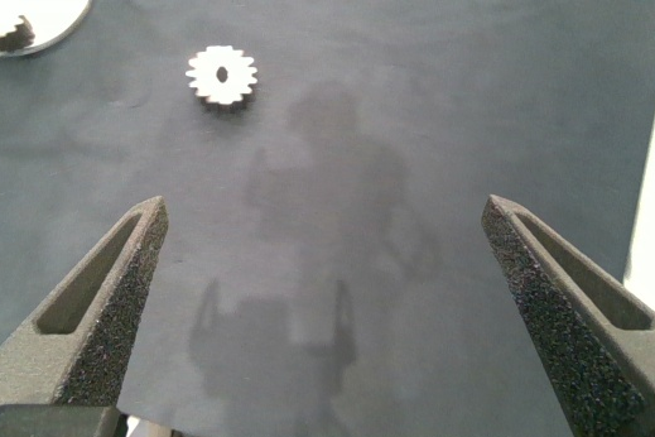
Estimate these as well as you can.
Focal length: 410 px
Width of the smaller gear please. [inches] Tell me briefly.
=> roughly 2.1 inches
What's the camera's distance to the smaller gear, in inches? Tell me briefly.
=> Around 13.0 inches.
